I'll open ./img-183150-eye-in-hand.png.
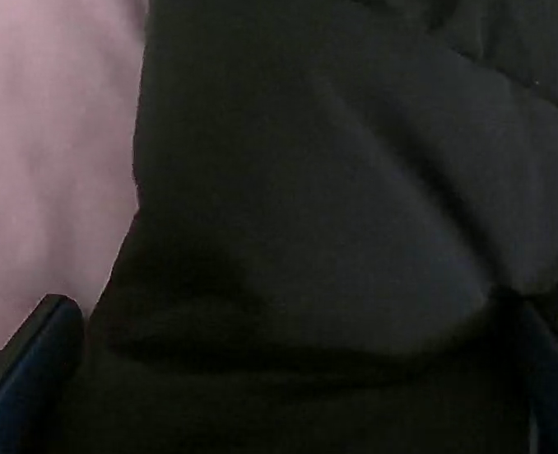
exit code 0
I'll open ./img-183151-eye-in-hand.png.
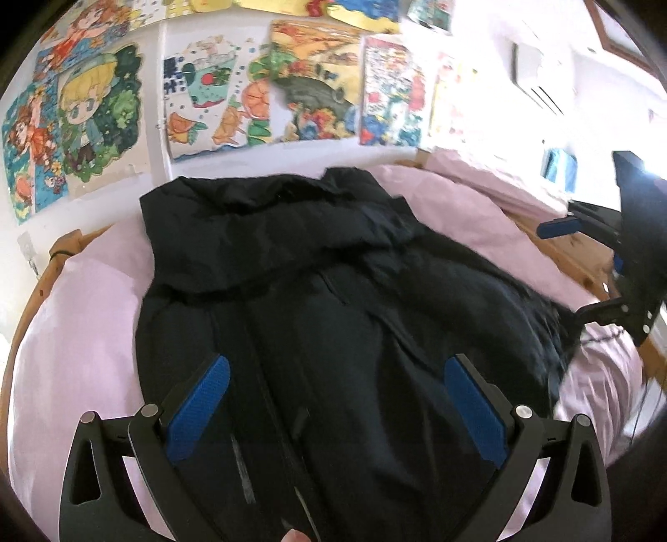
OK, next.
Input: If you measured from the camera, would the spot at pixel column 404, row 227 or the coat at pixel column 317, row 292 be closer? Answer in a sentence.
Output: Checking the spot at pixel column 404, row 227 against the coat at pixel column 317, row 292, the one with less depth is the coat at pixel column 317, row 292.
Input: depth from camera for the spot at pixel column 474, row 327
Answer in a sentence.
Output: Looking through the camera, the spot at pixel column 474, row 327 is about 23.5cm away.
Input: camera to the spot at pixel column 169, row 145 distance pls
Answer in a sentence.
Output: From the lens, the spot at pixel column 169, row 145 is about 44.6cm away.
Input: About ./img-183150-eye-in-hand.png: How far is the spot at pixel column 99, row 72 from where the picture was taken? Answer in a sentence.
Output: The spot at pixel column 99, row 72 is at a depth of 11.6cm.
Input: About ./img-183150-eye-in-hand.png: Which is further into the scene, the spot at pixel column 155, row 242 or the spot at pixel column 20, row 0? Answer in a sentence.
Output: Seen from the camera, of the spot at pixel column 155, row 242 and the spot at pixel column 20, row 0 the further one is the spot at pixel column 20, row 0.
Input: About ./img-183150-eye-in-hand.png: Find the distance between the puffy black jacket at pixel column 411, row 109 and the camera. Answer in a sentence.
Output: Looking through the camera, the puffy black jacket at pixel column 411, row 109 is about 9.9cm away.
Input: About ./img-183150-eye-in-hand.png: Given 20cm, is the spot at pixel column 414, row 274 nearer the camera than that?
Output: Yes.
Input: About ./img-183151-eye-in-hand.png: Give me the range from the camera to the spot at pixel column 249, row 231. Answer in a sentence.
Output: Looking through the camera, the spot at pixel column 249, row 231 is about 35.3cm away.
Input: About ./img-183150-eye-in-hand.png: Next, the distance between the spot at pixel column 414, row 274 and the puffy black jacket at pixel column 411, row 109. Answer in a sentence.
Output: The Euclidean distance from the spot at pixel column 414, row 274 to the puffy black jacket at pixel column 411, row 109 measures 3.3cm.
